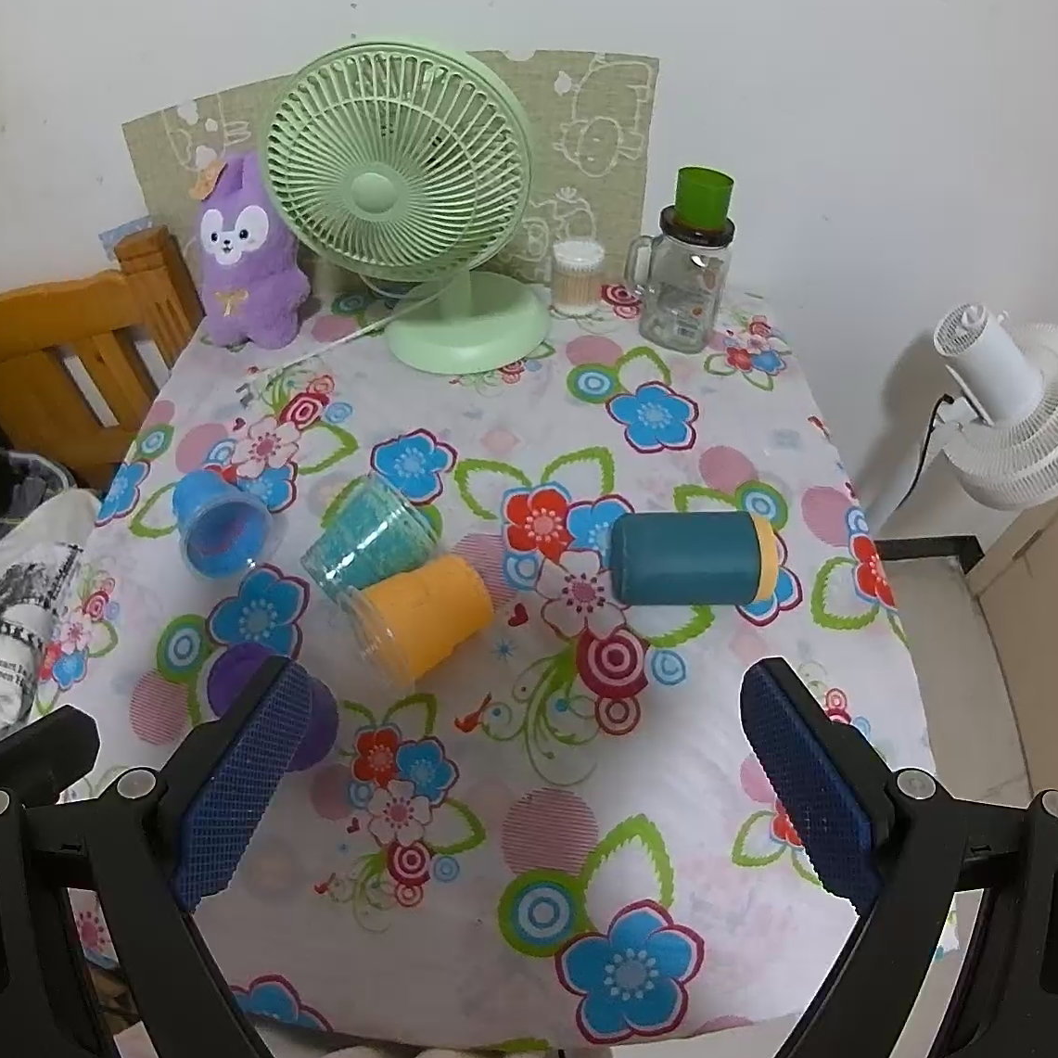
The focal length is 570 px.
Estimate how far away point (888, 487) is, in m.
0.95
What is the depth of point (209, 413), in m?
0.52
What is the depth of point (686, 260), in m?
0.48
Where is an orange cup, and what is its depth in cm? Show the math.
Pixel: (413, 618)
Edges: (404, 572), (441, 661)
Size in pixels = √((441 - 404)² + (661 - 572)²) = 96 px
Real size ≈ 5.9 cm
Depth = focal length · real size / size in pixels = 570 · 5.9 / 96 = 35.0 cm
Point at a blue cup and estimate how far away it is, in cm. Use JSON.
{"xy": [227, 522], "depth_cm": 41.9}
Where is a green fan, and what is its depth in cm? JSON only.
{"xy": [397, 146], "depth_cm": 32.4}
